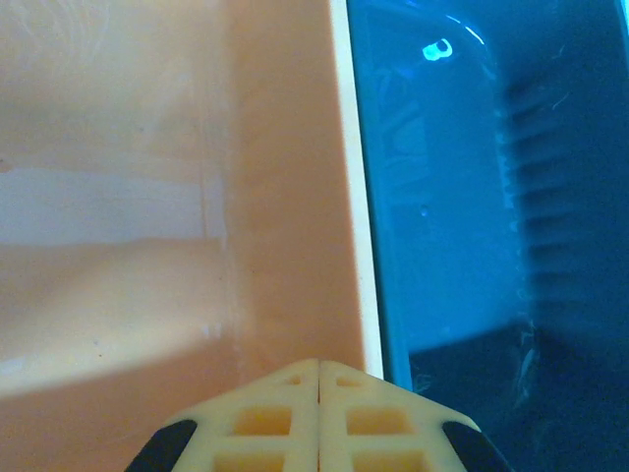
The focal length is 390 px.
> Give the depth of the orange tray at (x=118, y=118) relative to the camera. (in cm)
About 13.0 centimeters.
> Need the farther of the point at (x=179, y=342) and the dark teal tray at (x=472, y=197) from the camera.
The dark teal tray at (x=472, y=197).
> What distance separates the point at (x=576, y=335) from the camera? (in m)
About 0.206 meters.
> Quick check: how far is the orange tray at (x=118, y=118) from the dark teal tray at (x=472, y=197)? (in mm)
About 174 millimeters.
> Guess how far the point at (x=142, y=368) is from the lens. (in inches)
About 5.0 inches.
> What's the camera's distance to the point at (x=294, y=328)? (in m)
About 0.120 meters.
